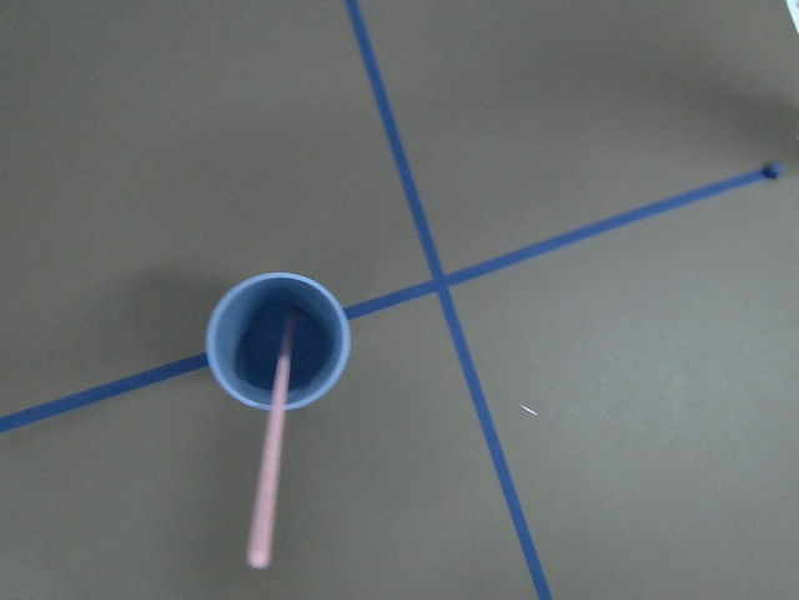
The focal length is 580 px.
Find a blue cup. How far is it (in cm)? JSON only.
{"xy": [240, 349], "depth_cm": 41.0}
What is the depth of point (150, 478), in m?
0.407
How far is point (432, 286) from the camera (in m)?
0.454
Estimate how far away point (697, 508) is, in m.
0.482
